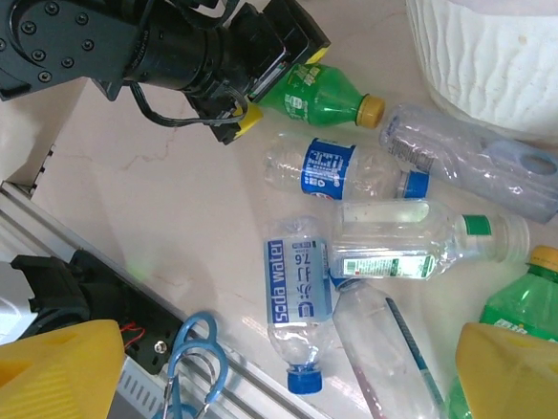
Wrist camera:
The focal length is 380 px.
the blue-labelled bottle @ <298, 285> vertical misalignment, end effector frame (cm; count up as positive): -14.2
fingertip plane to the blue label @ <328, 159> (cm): 26.0
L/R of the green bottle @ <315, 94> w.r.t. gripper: right
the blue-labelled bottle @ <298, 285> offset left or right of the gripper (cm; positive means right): +0.9
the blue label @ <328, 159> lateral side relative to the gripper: right
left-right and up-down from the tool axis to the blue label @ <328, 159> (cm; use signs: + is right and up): [+3.6, -4.4]
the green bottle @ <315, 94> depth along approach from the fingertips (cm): 30.6
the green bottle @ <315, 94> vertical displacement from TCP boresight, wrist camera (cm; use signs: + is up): +0.6
